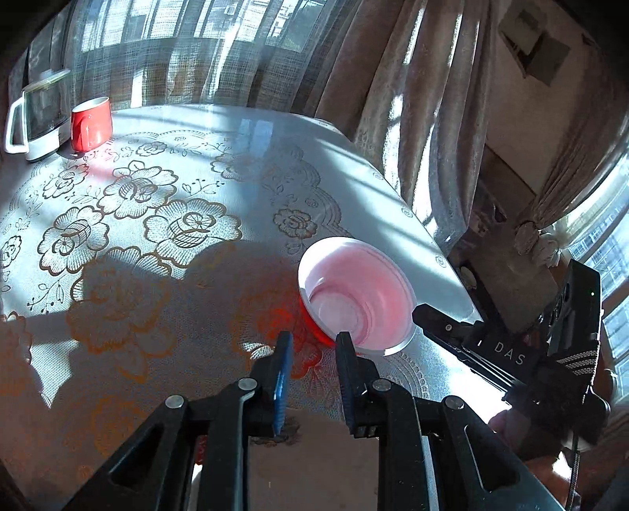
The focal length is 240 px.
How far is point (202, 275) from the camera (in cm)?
21.2
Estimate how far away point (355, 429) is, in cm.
6.3
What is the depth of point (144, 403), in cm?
12.9
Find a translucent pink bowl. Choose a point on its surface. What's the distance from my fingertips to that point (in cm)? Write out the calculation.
Where the fingertips would meet: pixel (312, 337), depth ~ 13.1 cm
Translucent pink bowl: pixel (352, 290), depth ~ 24.7 cm
Ahead = object depth - fingertip depth = 24.7 - 13.1 = 11.6 cm
Right of the fingertips ~ 4.2 cm
Down from the fingertips ~ -1.9 cm
Straight-line distance = sqrt(ahead**2 + right**2 + down**2) = sqrt(11.6**2 + 4.2**2 + (-1.9)**2) = 12.5 cm
